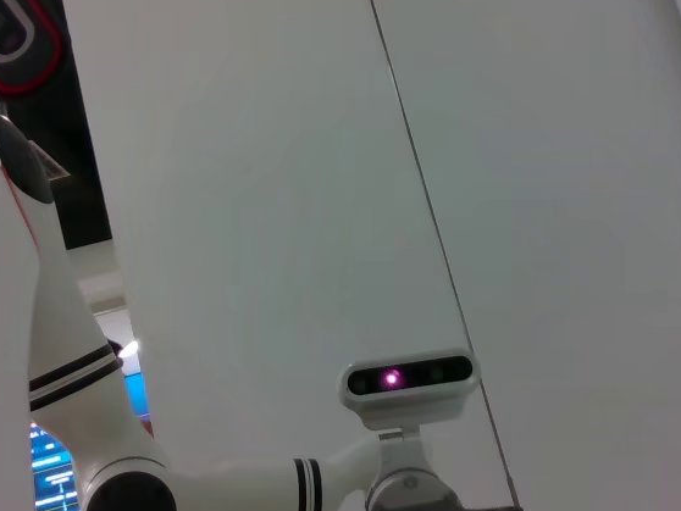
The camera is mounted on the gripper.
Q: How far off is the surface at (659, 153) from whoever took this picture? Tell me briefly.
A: Looks like 90.0 centimetres.
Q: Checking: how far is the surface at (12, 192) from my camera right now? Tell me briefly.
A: 43.5 centimetres from the camera.
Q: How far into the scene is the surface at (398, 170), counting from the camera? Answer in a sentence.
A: The surface at (398, 170) sits about 92.0 centimetres away.
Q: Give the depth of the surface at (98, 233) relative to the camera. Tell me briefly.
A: 368.7 centimetres or so.
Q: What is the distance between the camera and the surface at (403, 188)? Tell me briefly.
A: About 91.6 centimetres.
